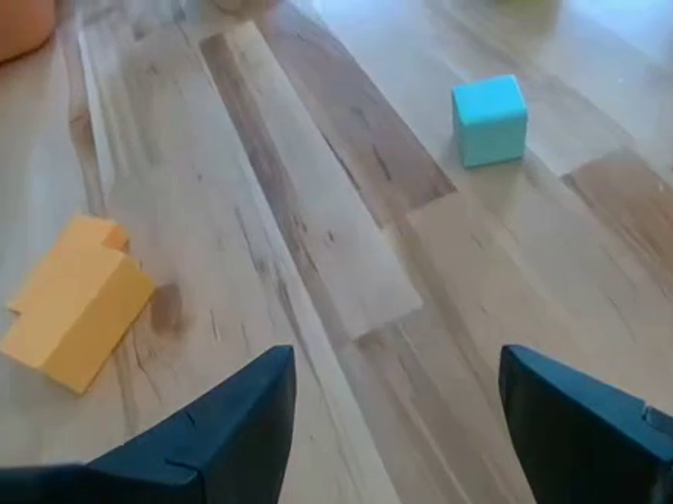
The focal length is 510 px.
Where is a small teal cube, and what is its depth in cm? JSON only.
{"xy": [489, 101], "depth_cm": 23.2}
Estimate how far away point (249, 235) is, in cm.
25.6
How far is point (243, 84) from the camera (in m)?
0.327
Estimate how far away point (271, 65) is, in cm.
33.2
